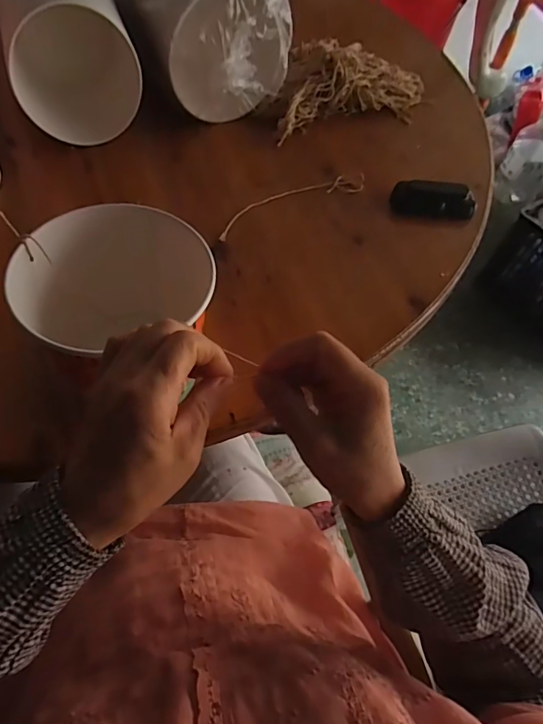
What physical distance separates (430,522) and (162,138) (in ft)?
2.18

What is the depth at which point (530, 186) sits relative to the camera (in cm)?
184.6

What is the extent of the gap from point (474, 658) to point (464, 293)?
61.77 inches

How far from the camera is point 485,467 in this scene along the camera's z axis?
2.810ft

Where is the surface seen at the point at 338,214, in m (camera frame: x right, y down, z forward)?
(0.086, -0.192, 0.651)

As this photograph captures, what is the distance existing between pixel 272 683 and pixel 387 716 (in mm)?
67

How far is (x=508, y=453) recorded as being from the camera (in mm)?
871

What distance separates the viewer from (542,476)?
851mm

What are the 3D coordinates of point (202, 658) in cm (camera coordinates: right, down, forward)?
(-4.6, 20.0, 28.8)

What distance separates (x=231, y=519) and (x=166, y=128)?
583 millimetres

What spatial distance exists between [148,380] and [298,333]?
31.9 centimetres

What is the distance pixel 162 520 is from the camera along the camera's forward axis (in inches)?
20.53

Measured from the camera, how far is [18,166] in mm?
648

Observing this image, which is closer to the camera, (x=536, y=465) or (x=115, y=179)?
(x=115, y=179)

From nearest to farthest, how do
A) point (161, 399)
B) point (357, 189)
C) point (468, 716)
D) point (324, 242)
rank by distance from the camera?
point (161, 399) < point (468, 716) < point (324, 242) < point (357, 189)

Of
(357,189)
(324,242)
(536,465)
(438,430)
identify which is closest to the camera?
(324,242)

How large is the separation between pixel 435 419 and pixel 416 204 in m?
0.88

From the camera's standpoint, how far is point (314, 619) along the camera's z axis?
0.40 m

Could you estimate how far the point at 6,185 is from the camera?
0.63 m

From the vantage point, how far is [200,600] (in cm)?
35.7

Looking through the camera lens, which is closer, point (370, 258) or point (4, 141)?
point (370, 258)

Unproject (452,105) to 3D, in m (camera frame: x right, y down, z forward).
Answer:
(0.290, -0.410, 0.832)

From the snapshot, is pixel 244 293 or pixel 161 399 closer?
pixel 161 399
